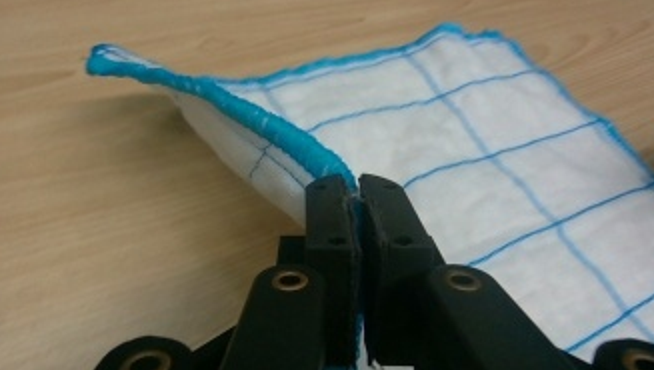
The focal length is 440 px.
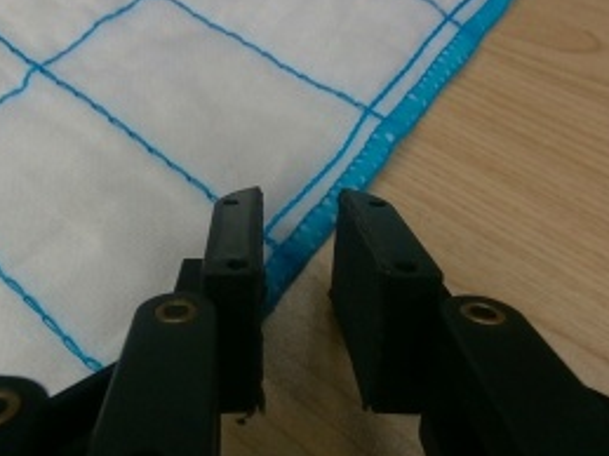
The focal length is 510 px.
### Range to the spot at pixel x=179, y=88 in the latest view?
14.1cm

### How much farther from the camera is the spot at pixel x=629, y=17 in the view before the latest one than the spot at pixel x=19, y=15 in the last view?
22.1cm

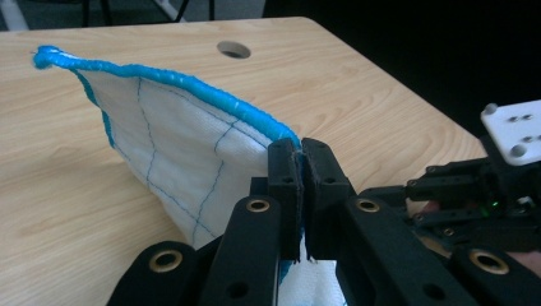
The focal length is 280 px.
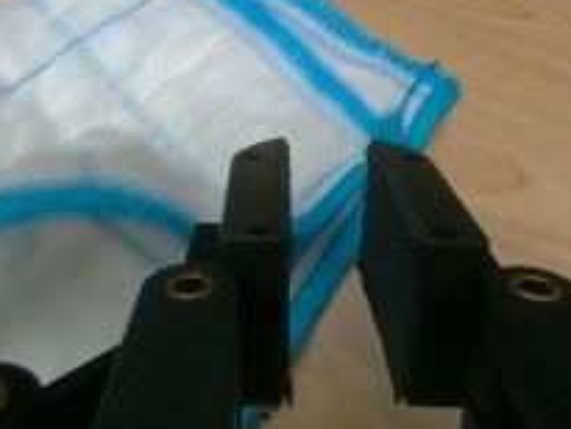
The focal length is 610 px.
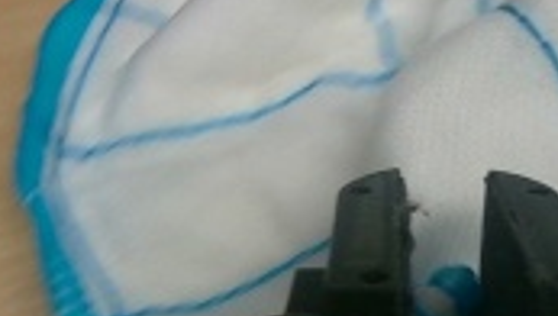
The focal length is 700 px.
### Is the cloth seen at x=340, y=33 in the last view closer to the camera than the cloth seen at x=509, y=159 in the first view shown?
yes

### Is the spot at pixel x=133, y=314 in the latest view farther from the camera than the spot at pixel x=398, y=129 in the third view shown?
no

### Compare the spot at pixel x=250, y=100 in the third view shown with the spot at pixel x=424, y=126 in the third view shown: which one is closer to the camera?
the spot at pixel x=250, y=100 in the third view shown

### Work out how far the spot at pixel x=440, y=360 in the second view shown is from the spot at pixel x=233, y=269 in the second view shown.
3.1cm

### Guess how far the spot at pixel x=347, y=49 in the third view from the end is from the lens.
52.4cm

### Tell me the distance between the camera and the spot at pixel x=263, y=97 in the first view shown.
22.2cm

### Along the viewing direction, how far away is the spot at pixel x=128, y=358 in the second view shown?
5.9cm

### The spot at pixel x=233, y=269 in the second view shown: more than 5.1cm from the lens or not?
yes

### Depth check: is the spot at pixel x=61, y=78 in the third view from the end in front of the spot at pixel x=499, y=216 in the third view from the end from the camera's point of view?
no

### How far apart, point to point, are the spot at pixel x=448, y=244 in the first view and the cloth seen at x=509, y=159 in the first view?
7.2cm

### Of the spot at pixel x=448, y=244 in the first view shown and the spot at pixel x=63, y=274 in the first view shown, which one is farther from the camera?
the spot at pixel x=448, y=244 in the first view shown

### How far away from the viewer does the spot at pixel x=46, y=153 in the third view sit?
21.5cm

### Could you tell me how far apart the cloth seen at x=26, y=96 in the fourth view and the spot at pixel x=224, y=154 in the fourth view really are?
5.6cm

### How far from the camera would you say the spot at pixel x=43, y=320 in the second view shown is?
10.7cm

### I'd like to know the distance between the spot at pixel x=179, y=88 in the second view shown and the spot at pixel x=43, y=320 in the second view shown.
7.3cm

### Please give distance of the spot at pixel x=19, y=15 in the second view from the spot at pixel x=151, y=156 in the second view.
7.2cm

